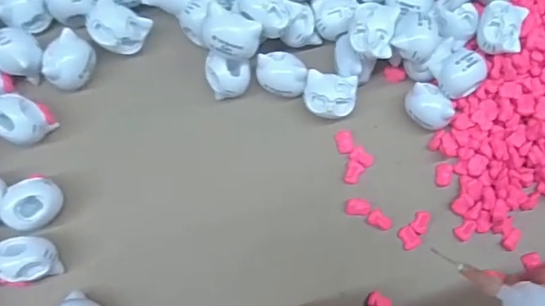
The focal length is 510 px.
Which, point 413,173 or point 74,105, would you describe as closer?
point 413,173

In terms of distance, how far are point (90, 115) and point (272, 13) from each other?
0.355ft

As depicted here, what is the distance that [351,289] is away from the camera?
253 millimetres

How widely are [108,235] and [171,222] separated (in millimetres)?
30

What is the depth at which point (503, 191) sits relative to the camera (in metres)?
0.247

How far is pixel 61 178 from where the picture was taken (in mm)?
281

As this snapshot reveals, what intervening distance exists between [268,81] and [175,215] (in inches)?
3.28

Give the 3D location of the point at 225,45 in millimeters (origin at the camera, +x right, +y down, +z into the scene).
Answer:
(-19, -48, 252)

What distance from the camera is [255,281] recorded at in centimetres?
25.8

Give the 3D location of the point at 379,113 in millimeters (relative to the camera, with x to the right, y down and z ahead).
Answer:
(58, -21, 275)

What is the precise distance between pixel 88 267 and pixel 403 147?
168 millimetres

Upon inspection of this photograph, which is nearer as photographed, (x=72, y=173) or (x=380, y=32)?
(x=380, y=32)

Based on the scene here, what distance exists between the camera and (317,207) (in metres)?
0.264

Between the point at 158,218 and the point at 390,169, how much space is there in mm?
121

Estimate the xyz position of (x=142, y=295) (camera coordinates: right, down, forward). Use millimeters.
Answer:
(-61, 71, 264)

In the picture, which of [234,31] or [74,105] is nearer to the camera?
[234,31]

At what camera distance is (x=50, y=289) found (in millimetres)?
267

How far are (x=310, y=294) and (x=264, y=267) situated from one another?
0.027 m

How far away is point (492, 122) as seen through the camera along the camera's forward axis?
256 mm

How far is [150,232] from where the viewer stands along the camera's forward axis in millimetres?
274

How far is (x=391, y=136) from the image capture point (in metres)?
0.271
